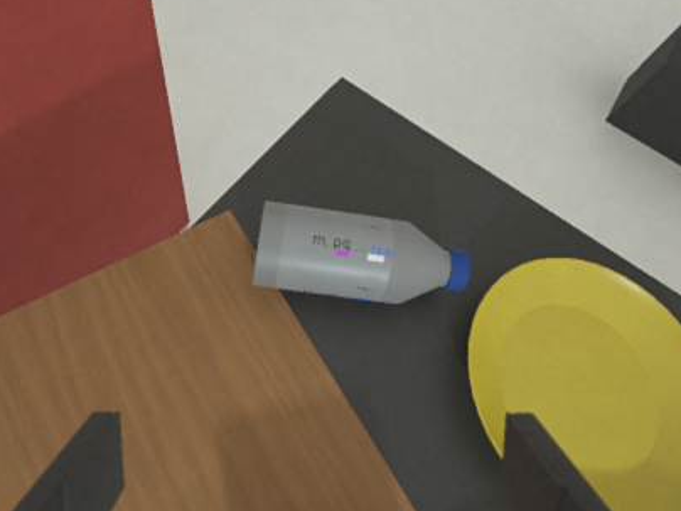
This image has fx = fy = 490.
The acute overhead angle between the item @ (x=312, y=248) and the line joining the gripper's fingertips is 5 degrees.
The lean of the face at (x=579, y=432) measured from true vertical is 90 degrees.
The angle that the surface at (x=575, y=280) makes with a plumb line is 57 degrees.
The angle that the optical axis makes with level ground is 64 degrees.
